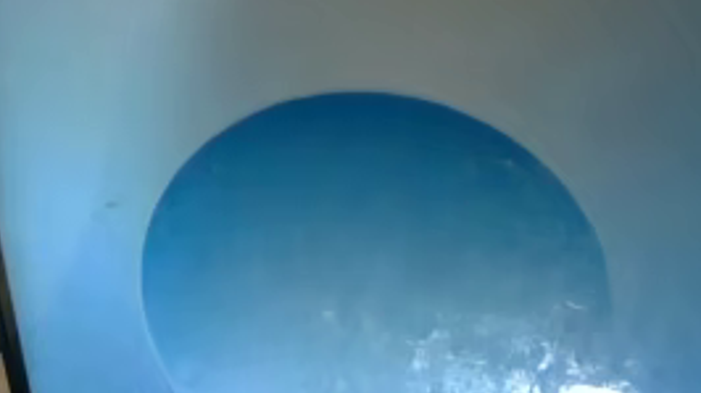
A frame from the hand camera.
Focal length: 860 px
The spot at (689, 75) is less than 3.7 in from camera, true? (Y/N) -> Y.
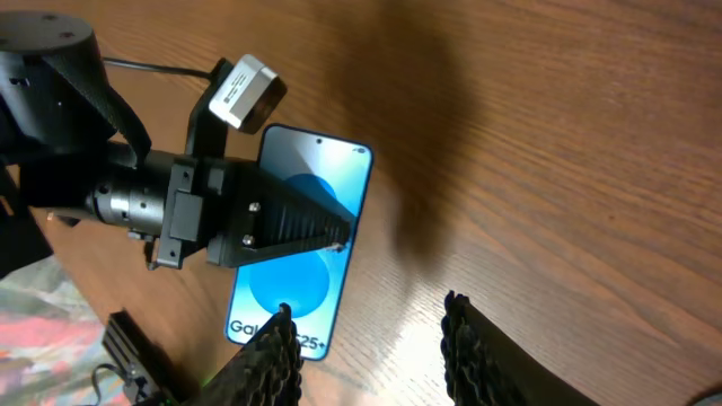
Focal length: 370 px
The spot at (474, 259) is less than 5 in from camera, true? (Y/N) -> N.
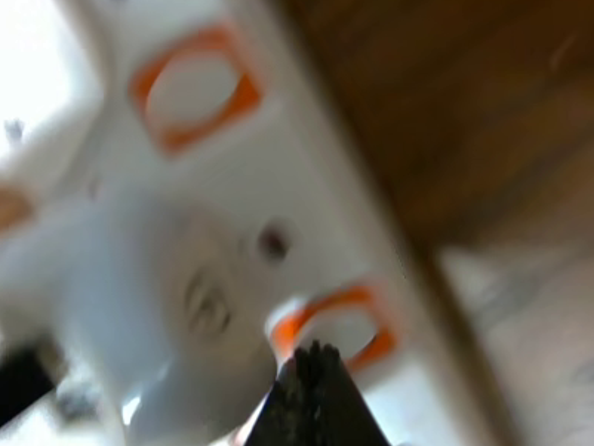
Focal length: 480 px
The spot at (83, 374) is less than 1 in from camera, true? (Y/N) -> N.
